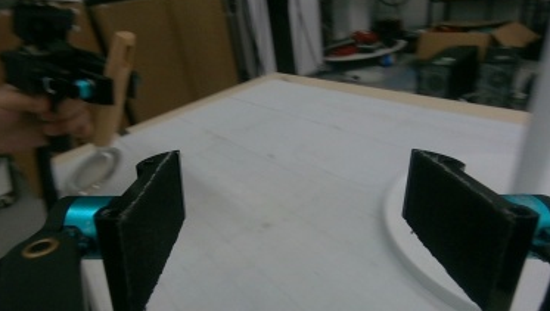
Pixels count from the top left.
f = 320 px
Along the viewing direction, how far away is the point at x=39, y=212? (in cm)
Relative to the camera, the point at x=39, y=212 sits at a depth of 165.3 cm.
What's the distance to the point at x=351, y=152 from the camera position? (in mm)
From the viewpoint of this photo, the point at x=351, y=152 is 429 mm away.
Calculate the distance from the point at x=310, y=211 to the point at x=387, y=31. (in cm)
The actual distance between the point at x=310, y=211 and the point at x=387, y=31 is close to 339.4 cm.
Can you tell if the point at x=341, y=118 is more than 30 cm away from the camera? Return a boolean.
true
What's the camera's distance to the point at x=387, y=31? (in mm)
The distance between the lens and the point at x=387, y=31 is 3274 mm.
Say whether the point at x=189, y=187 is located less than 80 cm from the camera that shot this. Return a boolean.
true
